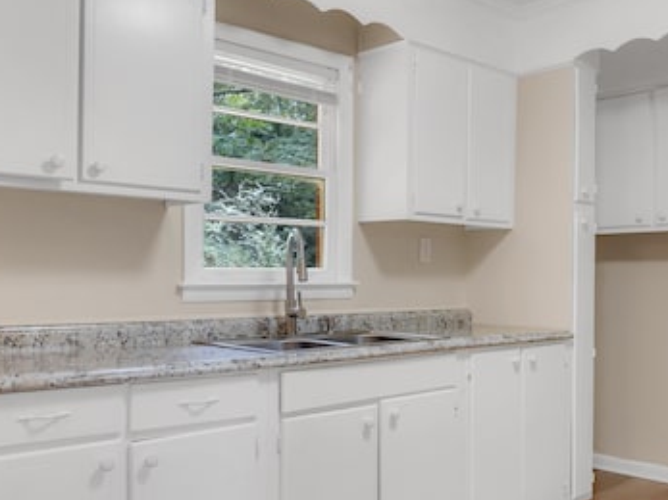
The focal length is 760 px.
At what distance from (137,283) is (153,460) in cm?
85

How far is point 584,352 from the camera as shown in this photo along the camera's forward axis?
11.9ft

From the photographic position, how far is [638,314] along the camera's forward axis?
14.2 feet

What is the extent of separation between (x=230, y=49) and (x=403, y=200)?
3.16 ft

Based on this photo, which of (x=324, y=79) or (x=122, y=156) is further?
(x=324, y=79)

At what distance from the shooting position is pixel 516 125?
3.83 m

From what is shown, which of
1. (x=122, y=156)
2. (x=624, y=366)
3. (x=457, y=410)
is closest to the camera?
(x=122, y=156)

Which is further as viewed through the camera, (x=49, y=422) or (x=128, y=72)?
(x=128, y=72)

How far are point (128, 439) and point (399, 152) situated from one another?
5.94ft

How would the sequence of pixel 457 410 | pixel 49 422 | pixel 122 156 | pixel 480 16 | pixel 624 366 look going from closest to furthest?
pixel 49 422 → pixel 122 156 → pixel 457 410 → pixel 480 16 → pixel 624 366

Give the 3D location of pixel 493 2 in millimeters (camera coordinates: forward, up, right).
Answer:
(3703, 1212, 785)

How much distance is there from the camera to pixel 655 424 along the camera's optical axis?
4.24 metres

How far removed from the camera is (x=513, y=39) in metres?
3.83

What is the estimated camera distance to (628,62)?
3976 millimetres

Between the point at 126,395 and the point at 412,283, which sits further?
the point at 412,283

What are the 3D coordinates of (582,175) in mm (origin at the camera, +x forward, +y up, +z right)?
(3608, 360, 1204)

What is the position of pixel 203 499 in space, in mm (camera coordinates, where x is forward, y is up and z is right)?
(2246, -725, -377)

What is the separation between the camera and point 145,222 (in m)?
2.85

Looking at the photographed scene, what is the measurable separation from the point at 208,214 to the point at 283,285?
443 millimetres

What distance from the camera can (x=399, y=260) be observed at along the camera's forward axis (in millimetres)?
3738

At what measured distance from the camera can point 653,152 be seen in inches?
164

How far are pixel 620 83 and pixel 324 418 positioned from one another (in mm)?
2849

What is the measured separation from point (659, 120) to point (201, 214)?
105 inches
